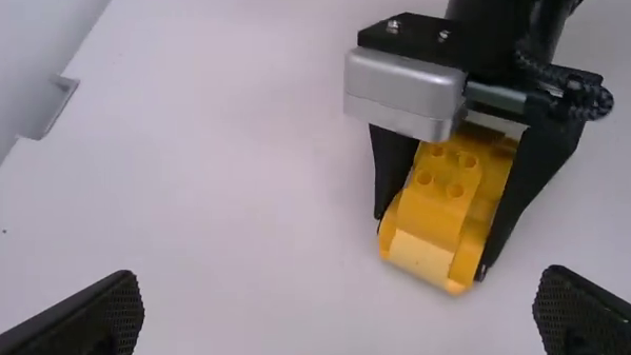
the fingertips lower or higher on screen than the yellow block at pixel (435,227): lower
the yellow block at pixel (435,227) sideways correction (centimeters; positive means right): 5
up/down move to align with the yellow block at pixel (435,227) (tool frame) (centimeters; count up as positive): -6
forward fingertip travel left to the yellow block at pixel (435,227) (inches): 4
